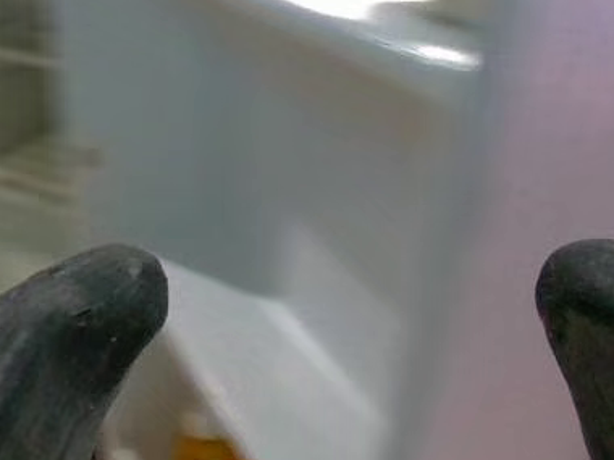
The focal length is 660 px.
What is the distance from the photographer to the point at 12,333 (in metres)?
0.067

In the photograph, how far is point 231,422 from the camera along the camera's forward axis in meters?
0.314

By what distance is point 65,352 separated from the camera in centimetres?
7.1

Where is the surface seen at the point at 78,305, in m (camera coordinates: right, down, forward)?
(-0.027, 0.009, 0.075)

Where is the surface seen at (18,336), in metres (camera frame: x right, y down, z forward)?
(-0.031, 0.011, 0.067)

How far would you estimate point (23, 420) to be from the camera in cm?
6.3

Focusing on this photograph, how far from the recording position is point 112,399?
3.44 inches

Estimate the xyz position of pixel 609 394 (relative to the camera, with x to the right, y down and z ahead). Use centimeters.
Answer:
(3.9, 2.1, 8.3)

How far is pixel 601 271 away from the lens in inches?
3.47

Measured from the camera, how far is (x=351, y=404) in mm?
323

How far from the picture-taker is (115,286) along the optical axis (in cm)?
8.4

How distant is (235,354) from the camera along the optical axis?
0.357m
